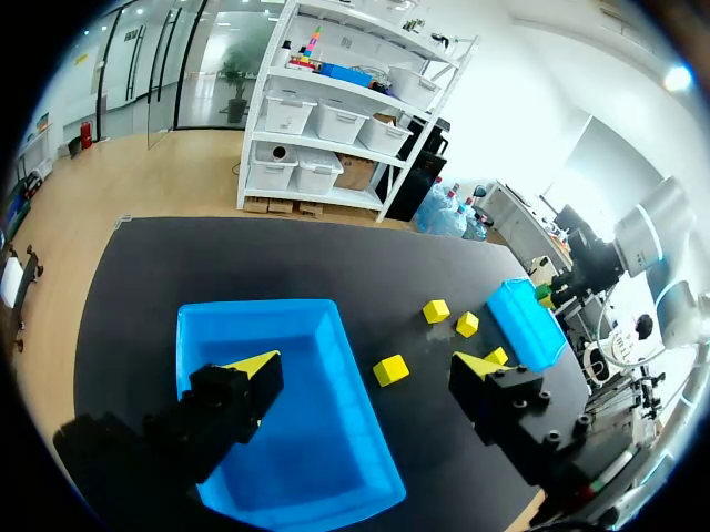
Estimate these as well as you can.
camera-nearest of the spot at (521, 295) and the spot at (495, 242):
spot at (521, 295)
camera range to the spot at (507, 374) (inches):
2.7
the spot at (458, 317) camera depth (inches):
16.8
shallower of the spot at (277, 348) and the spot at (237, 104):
spot at (277, 348)
